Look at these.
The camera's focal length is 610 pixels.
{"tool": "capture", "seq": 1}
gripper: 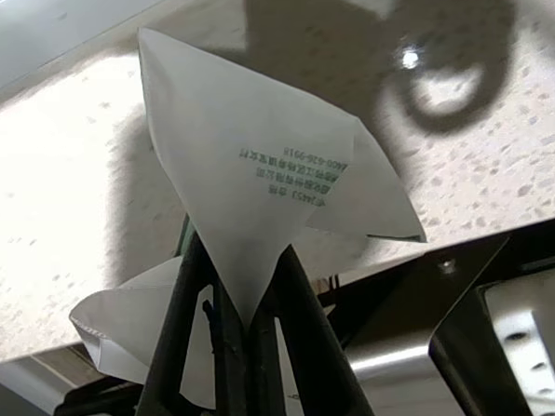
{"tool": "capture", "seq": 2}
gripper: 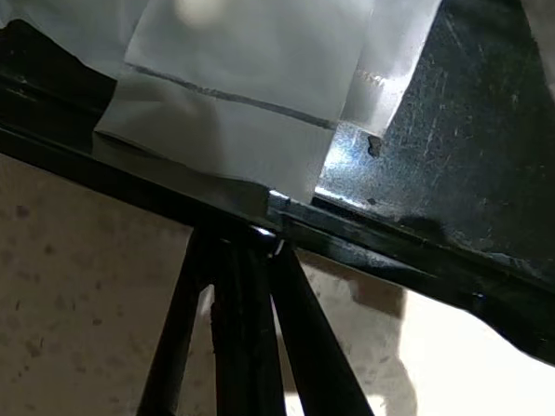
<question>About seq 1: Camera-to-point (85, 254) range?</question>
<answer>24.2 cm</answer>
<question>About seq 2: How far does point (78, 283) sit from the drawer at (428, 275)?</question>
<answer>8.4 cm</answer>
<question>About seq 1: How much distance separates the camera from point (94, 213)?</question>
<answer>22.5 cm</answer>
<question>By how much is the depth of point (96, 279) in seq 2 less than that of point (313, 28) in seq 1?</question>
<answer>2.4 cm</answer>
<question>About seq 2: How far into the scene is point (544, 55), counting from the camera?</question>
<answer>13.3 cm</answer>
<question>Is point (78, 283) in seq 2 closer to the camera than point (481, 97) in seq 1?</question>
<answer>yep</answer>
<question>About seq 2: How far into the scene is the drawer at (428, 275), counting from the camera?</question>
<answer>13.5 cm</answer>
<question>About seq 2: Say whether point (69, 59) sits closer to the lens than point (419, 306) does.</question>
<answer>yep</answer>
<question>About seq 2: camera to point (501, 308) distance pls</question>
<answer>13.5 cm</answer>
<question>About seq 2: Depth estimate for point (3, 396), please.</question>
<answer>15.2 cm</answer>
